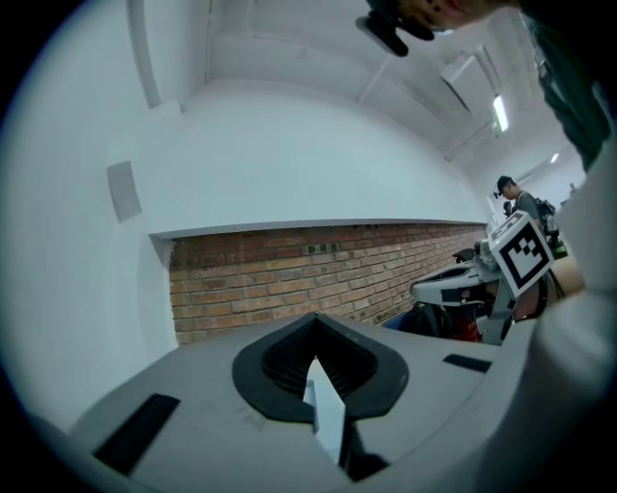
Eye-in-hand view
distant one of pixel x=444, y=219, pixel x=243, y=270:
Pixel x=444, y=219
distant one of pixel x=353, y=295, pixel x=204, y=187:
Pixel x=353, y=295
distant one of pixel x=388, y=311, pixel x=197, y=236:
Pixel x=388, y=311
